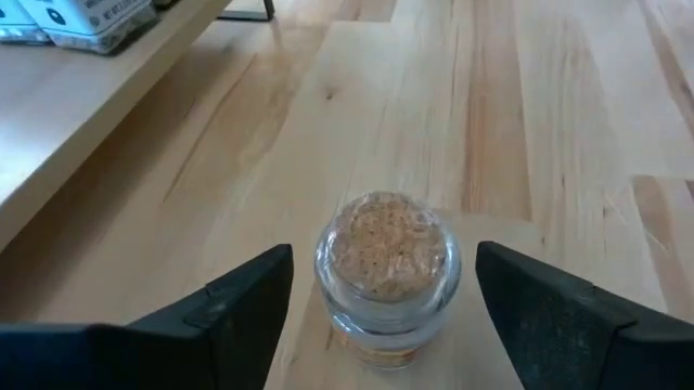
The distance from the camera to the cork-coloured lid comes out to 8 cm.
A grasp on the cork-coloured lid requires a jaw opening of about 3 cm.
